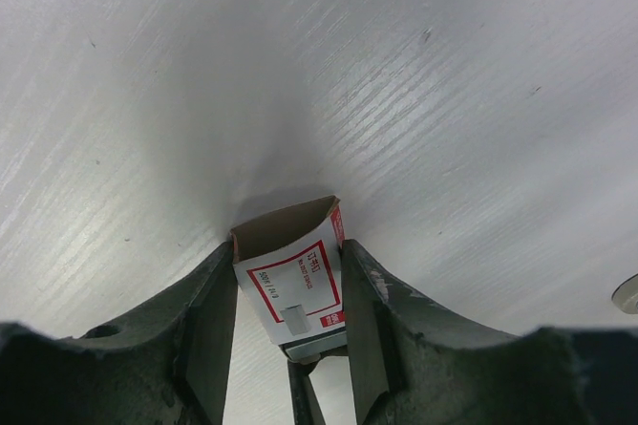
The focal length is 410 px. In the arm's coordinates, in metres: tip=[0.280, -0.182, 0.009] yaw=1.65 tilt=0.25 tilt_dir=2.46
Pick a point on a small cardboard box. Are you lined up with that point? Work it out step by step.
Small cardboard box: pixel (288, 241)
Going straight down, the gripper lands at: (288, 248)
Offset right in the picture: about -0.001 m
Offset up in the picture: about 0.008 m
Picture right, in the arm's axes = (cos(yaw), sin(yaw)) = (cos(1.65), sin(1.65)) = (-0.079, 0.997)
Picture up, in the arm's axes = (-sin(yaw), cos(yaw)) = (-0.997, -0.079)
Move = offset right * picture right + offset up * picture up = -0.001 * (-0.079, 0.997) + 0.008 * (-0.997, -0.079) = (-0.008, -0.002) m
Target = tip + move = (0.280, -0.182) + (-0.008, -0.002) = (0.272, -0.184) m
Length of the move = sqrt((-0.008)^2 + (-0.002)^2) = 0.008 m
Lined up (within 0.02 m)? 0.008 < 0.02, so yes
